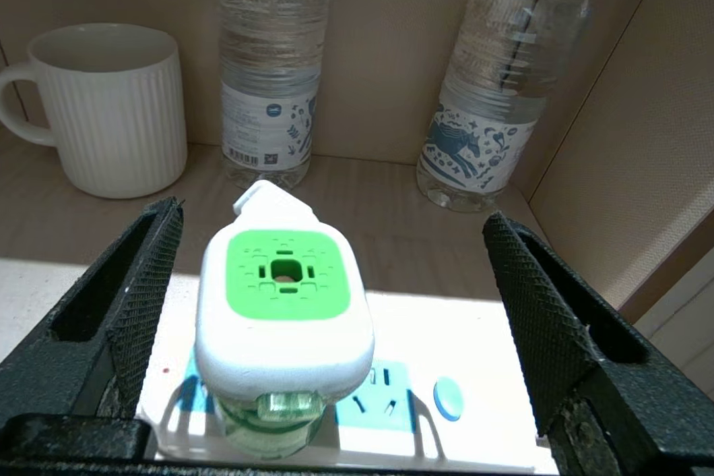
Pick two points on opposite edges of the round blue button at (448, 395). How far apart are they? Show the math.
Physical span ≈ 1.8 cm
Edges: (448, 377), (448, 419)
Apparent span = 419 - 377 = 42 px
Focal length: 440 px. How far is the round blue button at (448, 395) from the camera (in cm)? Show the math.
Distance from the camera = focal length * physical span / apparent span = 440 * 1.8 / 42 = 18.9 cm
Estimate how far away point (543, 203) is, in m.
0.35
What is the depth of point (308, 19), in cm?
26.7
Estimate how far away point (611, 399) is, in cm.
7.2
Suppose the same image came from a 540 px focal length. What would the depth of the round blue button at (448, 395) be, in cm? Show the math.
Distance from the camera = focal length * physical span / apparent span = 540 * 1.8 / 42 = 23.1 cm
